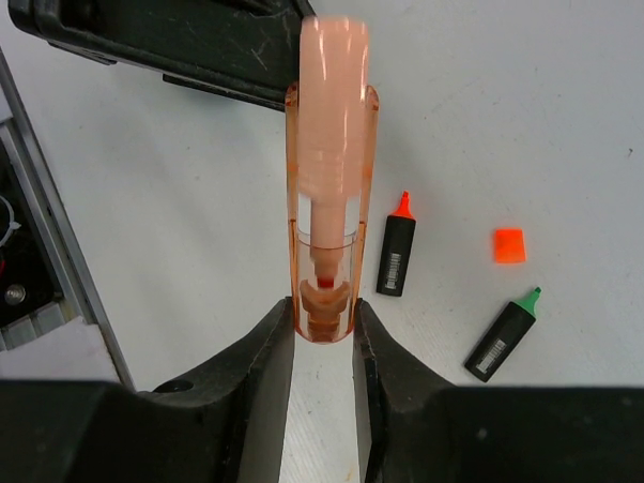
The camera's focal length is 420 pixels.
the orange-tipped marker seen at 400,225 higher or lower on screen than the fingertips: higher
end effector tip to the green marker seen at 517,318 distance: 10.8 inches
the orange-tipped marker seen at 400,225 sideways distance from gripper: right: 2.3 inches
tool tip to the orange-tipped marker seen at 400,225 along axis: 7.6 inches
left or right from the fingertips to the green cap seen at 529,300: right
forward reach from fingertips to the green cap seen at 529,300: 5.2 inches
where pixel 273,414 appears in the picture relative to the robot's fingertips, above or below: below
